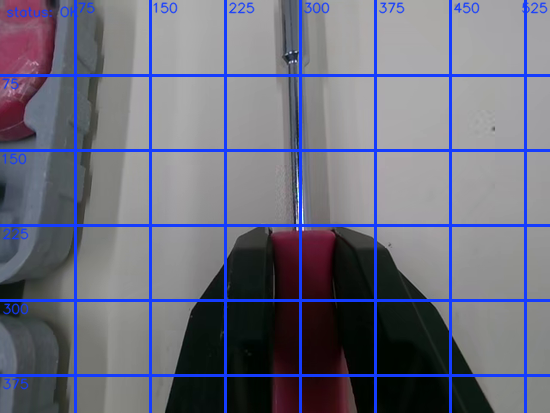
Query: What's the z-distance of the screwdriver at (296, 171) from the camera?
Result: 4 inches
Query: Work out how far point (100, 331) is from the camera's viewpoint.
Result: 4 inches
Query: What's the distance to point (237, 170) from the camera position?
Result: 4 inches
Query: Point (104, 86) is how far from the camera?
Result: 5 inches
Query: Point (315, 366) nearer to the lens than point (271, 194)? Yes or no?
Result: yes
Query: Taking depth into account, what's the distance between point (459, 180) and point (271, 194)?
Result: 2 inches
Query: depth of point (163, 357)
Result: 4 inches
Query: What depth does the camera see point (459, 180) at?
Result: 4 inches
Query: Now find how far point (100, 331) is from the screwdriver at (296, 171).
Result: 3 inches
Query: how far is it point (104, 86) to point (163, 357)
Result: 4 inches
